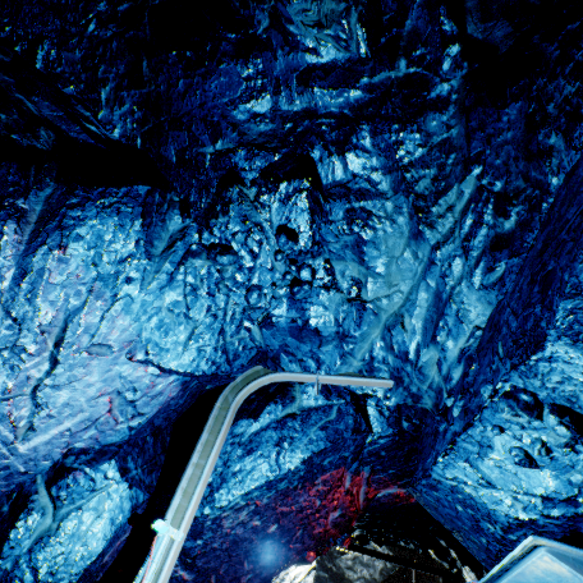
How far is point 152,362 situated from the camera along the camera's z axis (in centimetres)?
355

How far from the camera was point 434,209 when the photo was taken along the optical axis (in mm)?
3068

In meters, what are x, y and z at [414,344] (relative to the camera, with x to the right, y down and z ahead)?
(1.09, 0.49, 3.62)

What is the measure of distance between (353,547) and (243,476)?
9.47 meters

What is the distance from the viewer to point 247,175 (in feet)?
10.8

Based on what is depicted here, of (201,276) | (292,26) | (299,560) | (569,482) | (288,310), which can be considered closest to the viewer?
(569,482)

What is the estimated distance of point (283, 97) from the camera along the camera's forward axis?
10.1ft

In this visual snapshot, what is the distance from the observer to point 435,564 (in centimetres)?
1707

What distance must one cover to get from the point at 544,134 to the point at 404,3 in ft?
3.97

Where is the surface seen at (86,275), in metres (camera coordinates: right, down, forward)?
(-1.54, -0.10, 3.08)

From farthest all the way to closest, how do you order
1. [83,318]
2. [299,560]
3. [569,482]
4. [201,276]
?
[299,560] → [201,276] → [83,318] → [569,482]

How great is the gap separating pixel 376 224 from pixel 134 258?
6.31 ft

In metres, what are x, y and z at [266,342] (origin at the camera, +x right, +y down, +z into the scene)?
(-0.25, 0.52, 4.00)

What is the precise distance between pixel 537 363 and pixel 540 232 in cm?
88

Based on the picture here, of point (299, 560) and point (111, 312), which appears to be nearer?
point (111, 312)

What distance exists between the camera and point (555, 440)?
7.30 feet

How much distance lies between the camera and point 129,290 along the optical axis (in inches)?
129

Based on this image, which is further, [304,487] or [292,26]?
[304,487]

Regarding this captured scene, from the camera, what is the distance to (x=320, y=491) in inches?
163

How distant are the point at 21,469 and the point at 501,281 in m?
3.86

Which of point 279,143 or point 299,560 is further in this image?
point 299,560

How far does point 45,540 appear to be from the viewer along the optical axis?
2975 mm

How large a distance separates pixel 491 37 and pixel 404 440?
11.5 ft
